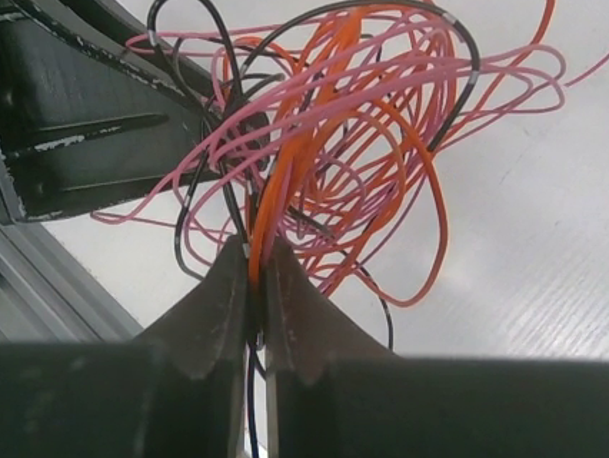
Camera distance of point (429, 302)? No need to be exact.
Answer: 31 cm from the camera.
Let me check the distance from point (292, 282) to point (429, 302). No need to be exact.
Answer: Looks like 22 cm.
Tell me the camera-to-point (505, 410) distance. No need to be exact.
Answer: Its depth is about 3 cm.
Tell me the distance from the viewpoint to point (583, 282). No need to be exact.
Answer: It's about 29 cm away.
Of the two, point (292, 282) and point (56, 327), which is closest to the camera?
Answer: Point (292, 282) is closer to the camera.
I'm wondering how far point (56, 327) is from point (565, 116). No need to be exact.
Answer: 34 cm
